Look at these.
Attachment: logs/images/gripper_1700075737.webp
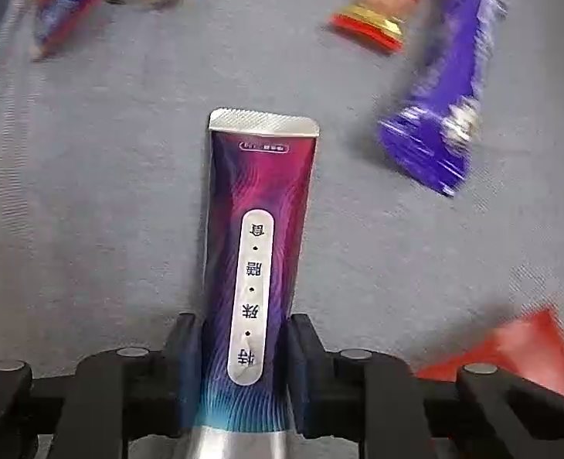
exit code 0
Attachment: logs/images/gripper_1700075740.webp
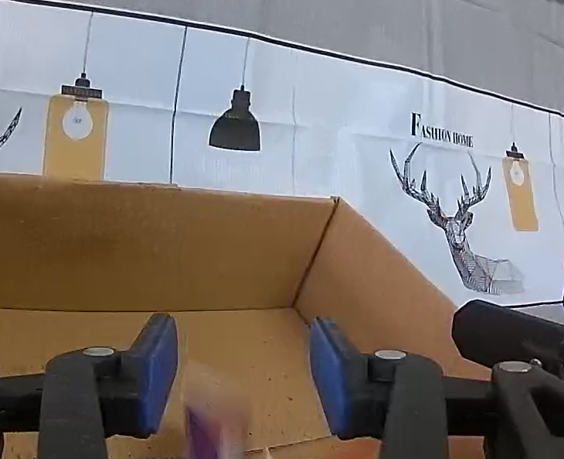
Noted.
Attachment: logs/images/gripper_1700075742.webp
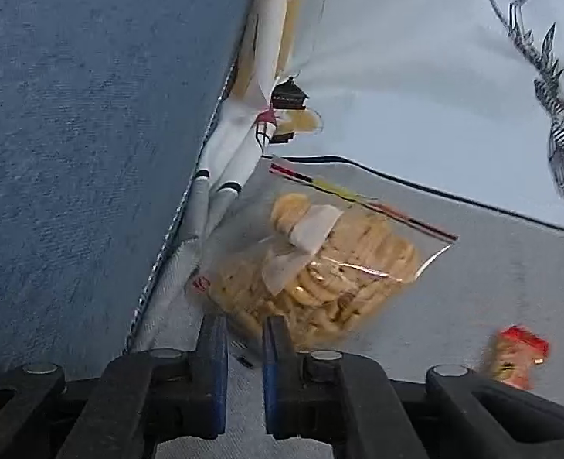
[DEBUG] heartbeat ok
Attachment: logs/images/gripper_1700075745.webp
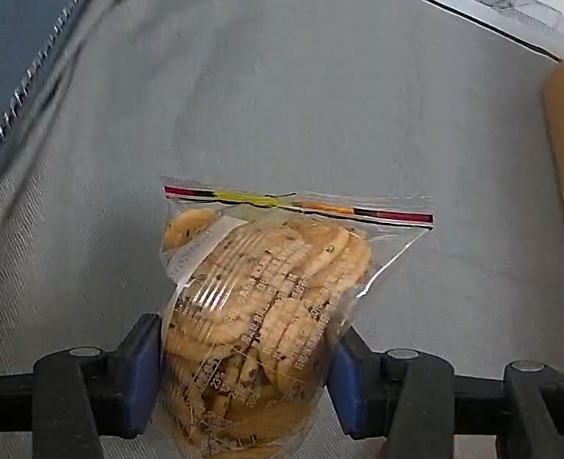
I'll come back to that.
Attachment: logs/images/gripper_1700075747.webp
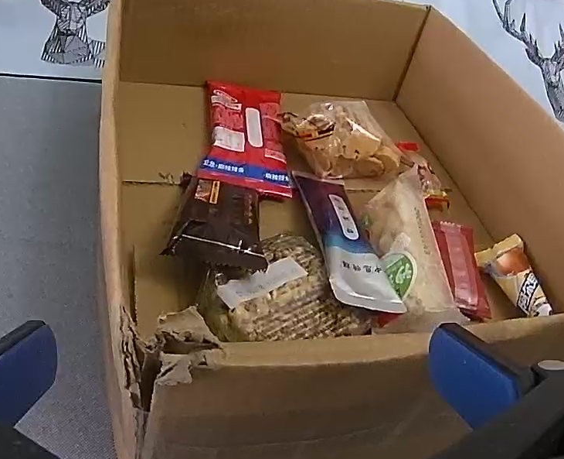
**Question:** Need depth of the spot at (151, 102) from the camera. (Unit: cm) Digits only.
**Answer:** 45.4

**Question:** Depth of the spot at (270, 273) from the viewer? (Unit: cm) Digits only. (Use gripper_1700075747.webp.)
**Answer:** 29.8

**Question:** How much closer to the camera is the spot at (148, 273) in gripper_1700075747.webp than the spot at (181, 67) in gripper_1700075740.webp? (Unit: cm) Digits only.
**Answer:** 24.4

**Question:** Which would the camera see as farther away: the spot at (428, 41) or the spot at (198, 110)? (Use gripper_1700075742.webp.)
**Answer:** spot at (428, 41)

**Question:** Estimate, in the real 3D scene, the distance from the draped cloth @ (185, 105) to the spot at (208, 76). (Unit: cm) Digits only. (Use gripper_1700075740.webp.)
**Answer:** 4.0

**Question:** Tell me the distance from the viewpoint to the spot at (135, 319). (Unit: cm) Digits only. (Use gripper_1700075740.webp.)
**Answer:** 40.0

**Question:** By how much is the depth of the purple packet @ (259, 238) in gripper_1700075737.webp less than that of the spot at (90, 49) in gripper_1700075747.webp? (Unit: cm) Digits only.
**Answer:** 39.4

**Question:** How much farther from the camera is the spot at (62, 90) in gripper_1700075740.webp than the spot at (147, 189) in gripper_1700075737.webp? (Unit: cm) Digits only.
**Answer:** 31.1

